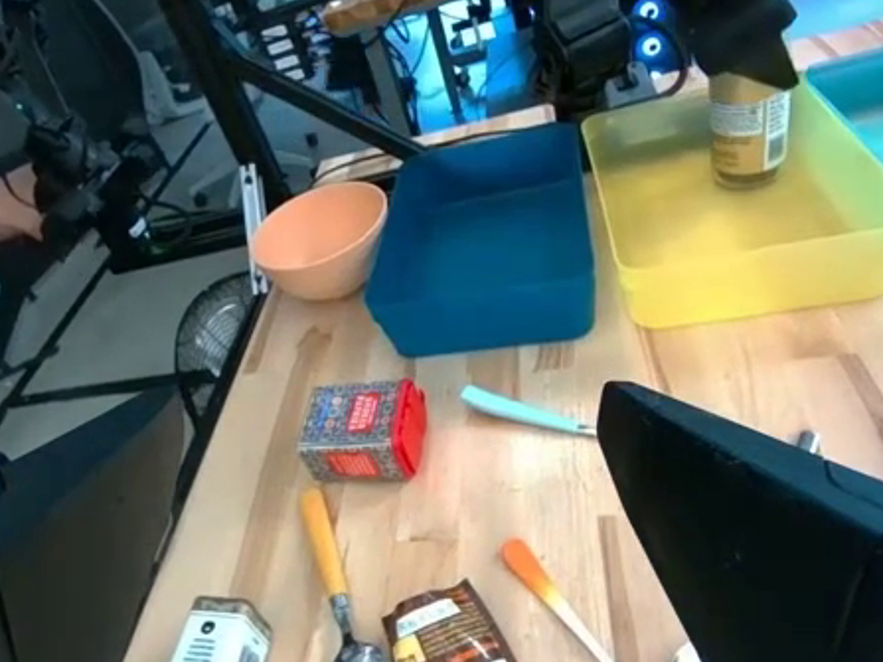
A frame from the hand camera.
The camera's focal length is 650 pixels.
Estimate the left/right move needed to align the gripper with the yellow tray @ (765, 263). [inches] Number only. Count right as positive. 11
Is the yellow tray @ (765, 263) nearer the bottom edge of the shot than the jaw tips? no
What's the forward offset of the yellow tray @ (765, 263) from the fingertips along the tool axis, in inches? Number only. 12
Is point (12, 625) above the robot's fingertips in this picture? no
